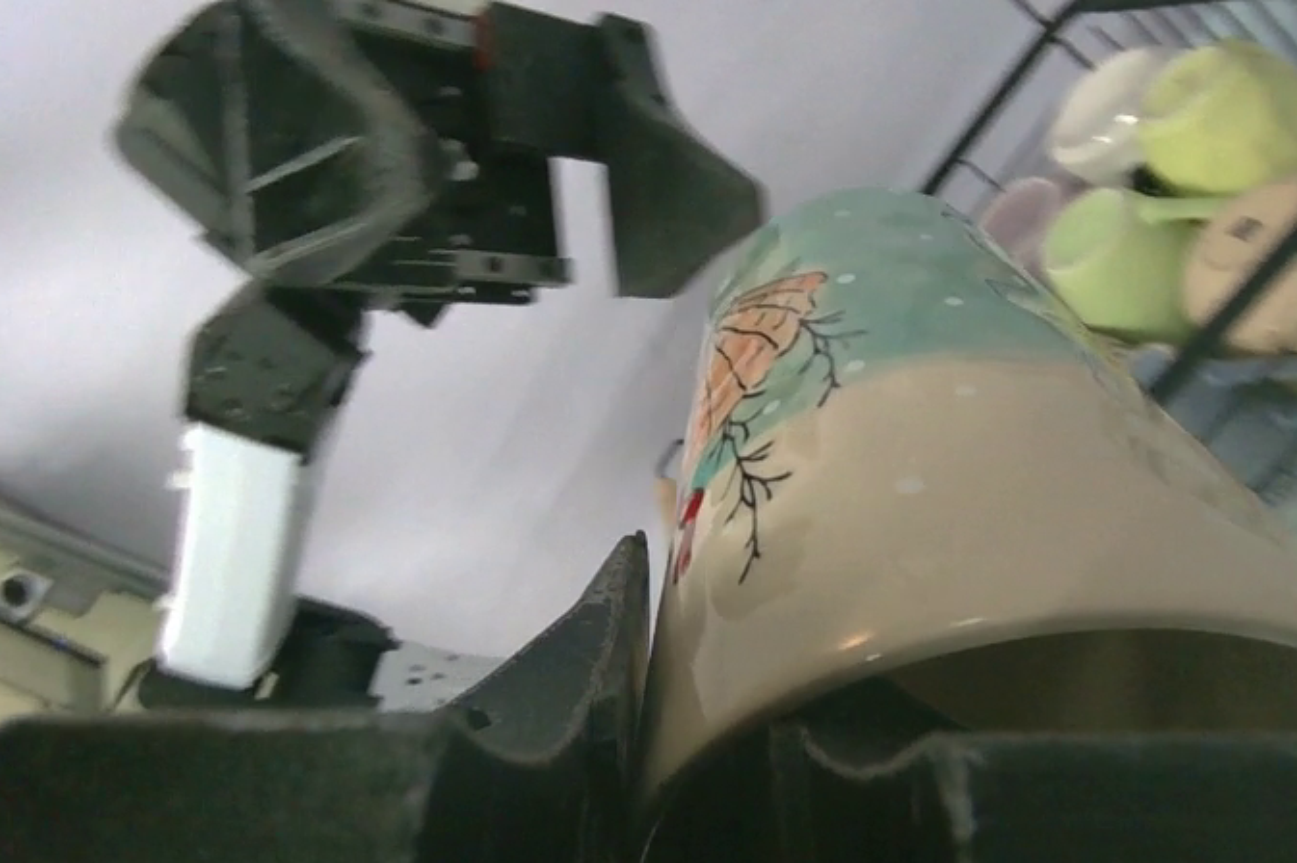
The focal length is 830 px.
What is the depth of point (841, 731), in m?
0.07
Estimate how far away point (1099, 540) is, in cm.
7.8
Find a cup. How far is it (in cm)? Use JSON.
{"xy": [1097, 153], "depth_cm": 51.0}
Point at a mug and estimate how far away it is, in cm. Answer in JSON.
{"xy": [1245, 126], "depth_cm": 42.1}
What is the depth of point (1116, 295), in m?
0.46
